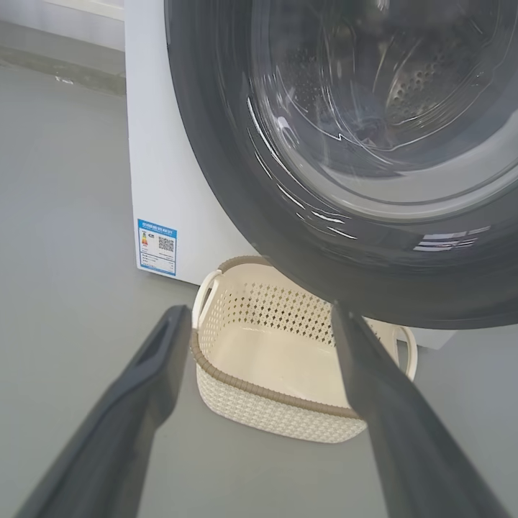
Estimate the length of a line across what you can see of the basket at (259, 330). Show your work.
Physical size ~ 25.1 cm
Endpoints: (237, 257), (291, 436)
Apparent size = sqrt((291 - 237)**2 + (436 - 257)**2) = 187 px
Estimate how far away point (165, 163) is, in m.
0.48
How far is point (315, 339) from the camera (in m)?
0.61
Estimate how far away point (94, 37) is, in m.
1.16
